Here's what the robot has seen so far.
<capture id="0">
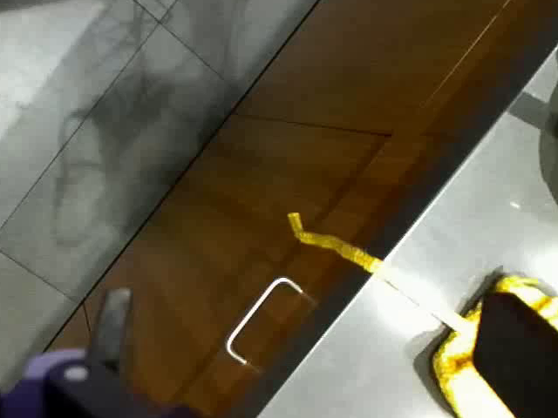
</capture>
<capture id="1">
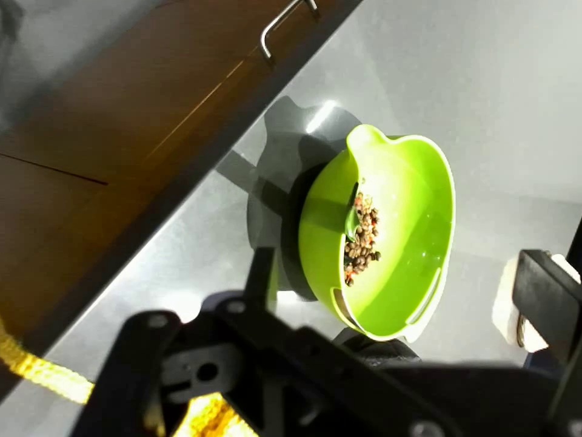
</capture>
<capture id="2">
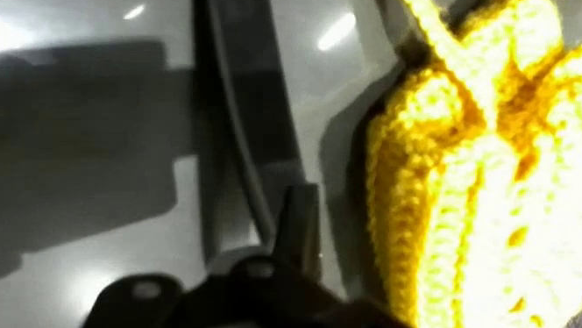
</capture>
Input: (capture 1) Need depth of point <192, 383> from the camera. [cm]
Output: Roughly 11.4cm
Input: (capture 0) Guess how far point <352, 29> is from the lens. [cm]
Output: Roughly 116.4cm
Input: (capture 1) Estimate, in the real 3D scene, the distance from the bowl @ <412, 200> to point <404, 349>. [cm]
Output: Roughly 16.7cm
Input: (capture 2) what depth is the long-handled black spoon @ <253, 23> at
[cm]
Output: Roughly 18.2cm
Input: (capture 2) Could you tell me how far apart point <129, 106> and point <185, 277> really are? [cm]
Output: Roughly 5.4cm
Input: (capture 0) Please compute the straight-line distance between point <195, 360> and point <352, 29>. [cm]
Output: Roughly 66.6cm
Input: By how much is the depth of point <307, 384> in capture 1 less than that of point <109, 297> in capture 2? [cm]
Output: 2.8cm
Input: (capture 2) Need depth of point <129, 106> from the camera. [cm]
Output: Roughly 16.7cm
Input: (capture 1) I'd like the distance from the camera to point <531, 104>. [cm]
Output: Roughly 81.2cm
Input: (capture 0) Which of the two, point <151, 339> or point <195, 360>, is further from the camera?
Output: Point <151, 339>
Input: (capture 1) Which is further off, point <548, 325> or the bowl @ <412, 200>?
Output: The bowl @ <412, 200>
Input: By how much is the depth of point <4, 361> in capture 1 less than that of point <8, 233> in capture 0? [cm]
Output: 108.5cm
